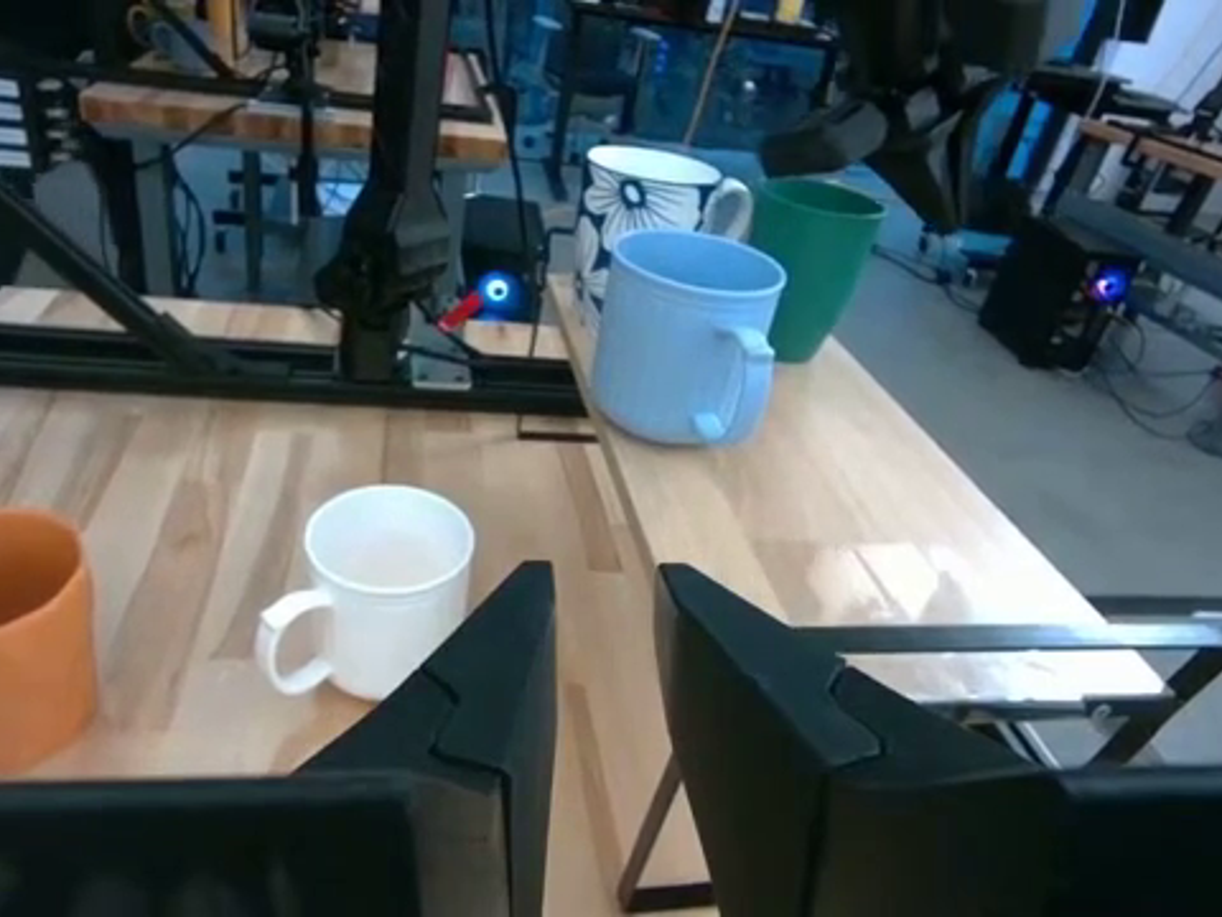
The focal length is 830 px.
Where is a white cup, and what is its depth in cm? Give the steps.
Position in the image: (388, 538)
Edges: (331, 679), (424, 492)
Size in pixels = √((424 − 331)² + (679 − 492)²) = 209 px
True size ≈ 11.0 cm
Distance from the camera = focal length × true size / size in pixels = 830 × 11.0 / 209 = 43.7 cm
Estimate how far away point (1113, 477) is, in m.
2.579
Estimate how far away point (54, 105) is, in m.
1.554
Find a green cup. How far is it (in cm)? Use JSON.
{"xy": [818, 220], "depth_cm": 48.9}
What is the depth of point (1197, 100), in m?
3.479
